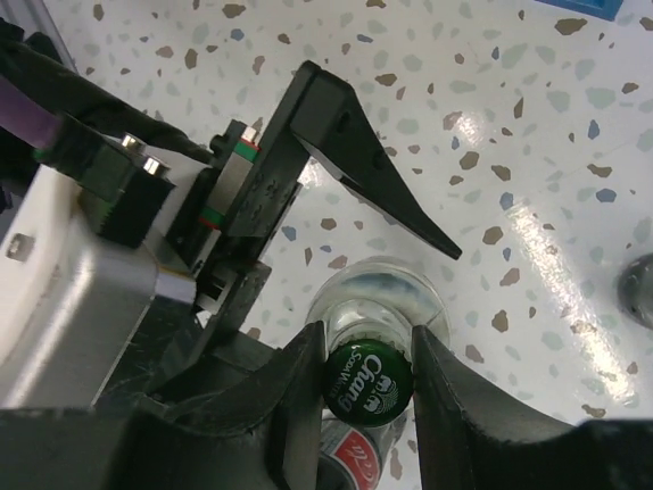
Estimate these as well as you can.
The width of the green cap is three centimetres.
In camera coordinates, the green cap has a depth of thirteen centimetres.
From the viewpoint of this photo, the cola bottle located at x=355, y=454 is twenty-eight centimetres away.
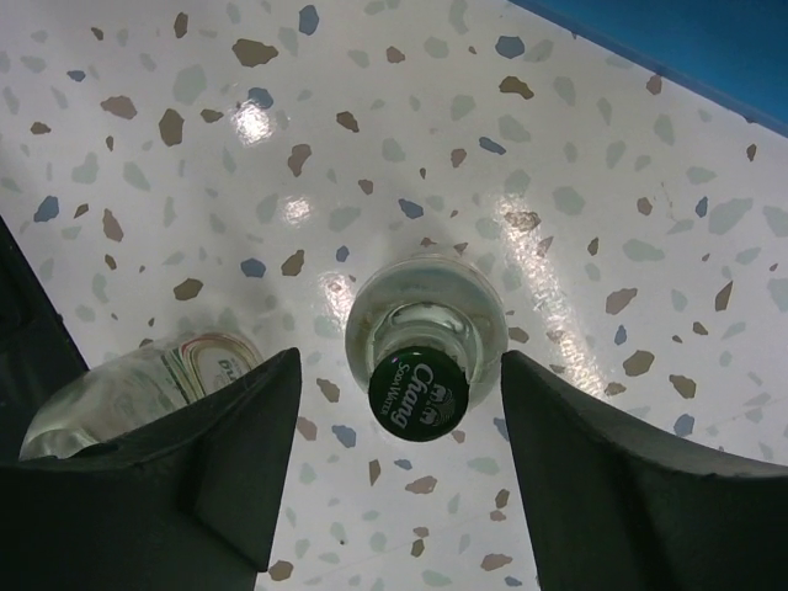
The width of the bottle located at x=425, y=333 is six centimetres.
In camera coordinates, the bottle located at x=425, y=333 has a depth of fourteen centimetres.
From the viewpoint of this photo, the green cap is thirteen centimetres away.
